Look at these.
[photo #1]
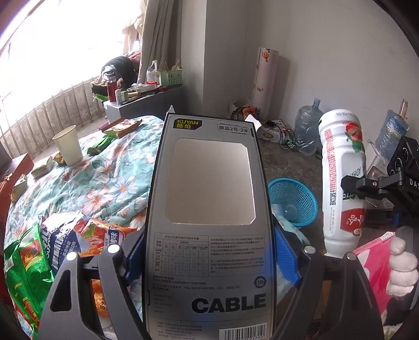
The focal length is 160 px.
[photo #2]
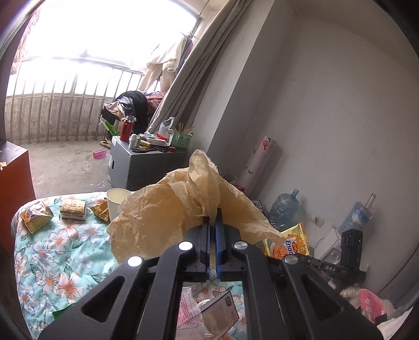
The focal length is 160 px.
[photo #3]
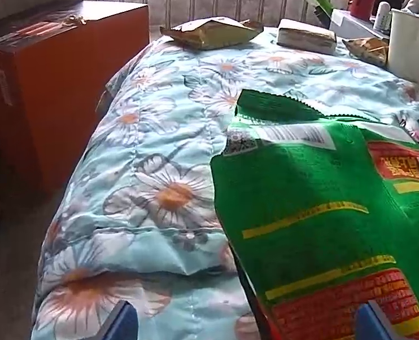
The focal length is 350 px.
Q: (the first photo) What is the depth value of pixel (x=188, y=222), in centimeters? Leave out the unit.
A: 8.8
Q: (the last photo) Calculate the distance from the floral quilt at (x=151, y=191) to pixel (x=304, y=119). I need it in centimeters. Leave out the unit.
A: 9.7
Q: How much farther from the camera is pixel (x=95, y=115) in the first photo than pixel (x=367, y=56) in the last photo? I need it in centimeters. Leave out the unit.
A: 131.7
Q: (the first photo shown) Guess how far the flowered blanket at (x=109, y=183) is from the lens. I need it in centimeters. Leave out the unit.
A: 26.6
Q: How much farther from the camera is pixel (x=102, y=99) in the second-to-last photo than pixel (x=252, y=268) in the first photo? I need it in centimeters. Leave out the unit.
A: 147.5
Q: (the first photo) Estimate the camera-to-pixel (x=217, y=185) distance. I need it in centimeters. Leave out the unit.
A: 10.2
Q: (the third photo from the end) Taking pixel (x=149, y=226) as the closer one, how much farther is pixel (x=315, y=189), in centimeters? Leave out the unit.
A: 85.7
